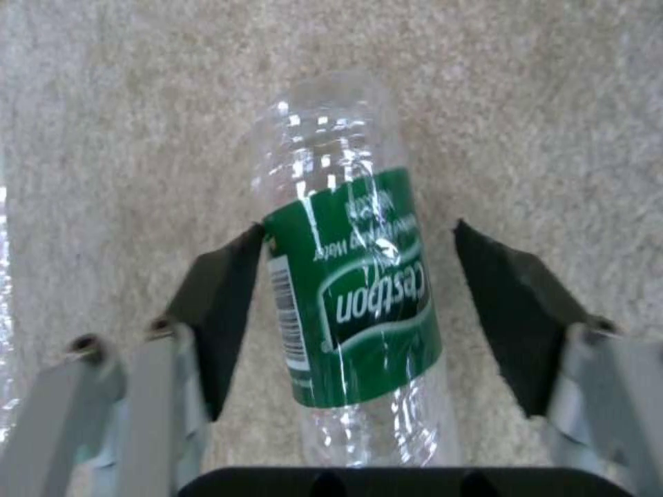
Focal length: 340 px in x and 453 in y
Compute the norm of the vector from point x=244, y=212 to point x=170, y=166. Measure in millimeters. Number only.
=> 54
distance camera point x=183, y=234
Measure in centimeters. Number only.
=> 20
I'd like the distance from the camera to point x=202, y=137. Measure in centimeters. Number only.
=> 19
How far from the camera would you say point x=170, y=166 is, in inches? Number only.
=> 8
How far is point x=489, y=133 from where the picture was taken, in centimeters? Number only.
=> 15
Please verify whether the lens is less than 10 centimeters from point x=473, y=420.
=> No.
